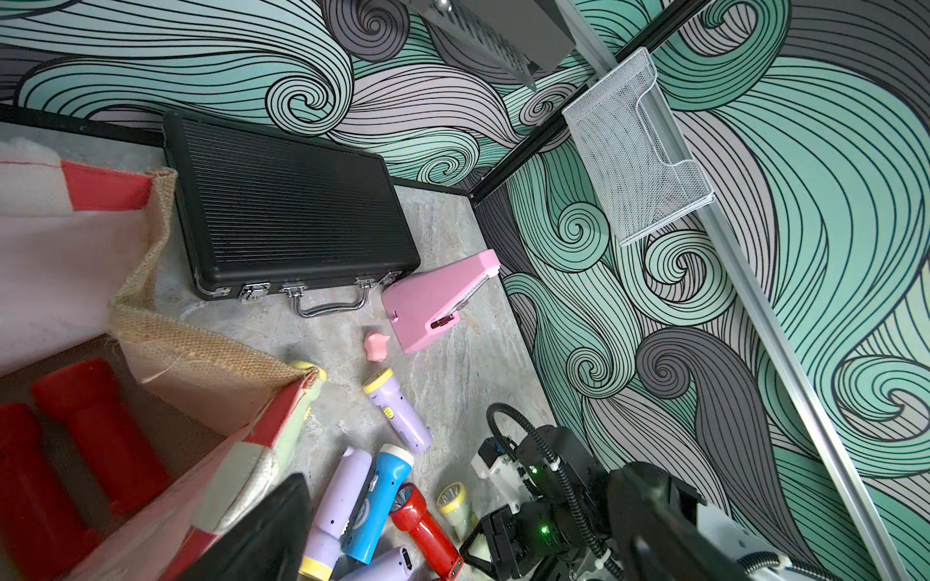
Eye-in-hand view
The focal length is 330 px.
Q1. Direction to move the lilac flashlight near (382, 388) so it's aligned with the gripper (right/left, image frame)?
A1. right

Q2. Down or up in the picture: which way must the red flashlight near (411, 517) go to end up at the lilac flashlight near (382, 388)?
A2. up

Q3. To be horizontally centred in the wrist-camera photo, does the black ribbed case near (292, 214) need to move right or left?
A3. right

